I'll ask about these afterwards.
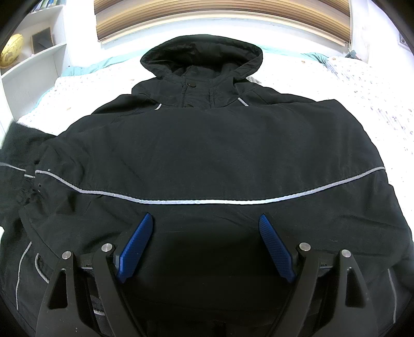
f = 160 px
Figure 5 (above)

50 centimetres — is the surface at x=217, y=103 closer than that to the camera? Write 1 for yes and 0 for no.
1
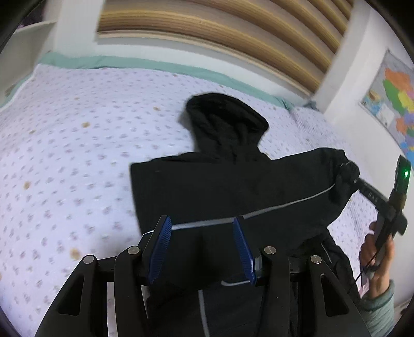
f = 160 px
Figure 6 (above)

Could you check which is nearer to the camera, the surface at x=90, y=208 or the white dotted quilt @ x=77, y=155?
The surface at x=90, y=208
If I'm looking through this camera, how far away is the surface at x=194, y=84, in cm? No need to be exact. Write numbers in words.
Fifty-eight centimetres
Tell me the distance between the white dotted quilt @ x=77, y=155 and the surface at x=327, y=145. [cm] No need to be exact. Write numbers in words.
One hundred five centimetres
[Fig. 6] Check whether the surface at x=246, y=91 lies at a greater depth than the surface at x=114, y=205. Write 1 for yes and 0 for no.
1
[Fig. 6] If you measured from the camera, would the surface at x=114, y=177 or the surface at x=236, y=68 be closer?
The surface at x=114, y=177
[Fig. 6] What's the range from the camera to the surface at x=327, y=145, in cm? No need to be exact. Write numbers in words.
Sixty-eight centimetres
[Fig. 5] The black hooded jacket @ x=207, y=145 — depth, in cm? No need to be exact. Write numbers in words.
Fourteen centimetres
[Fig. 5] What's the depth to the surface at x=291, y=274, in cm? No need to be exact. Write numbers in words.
Six centimetres
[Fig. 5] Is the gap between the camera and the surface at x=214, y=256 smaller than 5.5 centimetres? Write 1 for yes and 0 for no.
0
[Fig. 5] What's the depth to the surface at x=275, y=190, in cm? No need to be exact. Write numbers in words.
Twelve centimetres
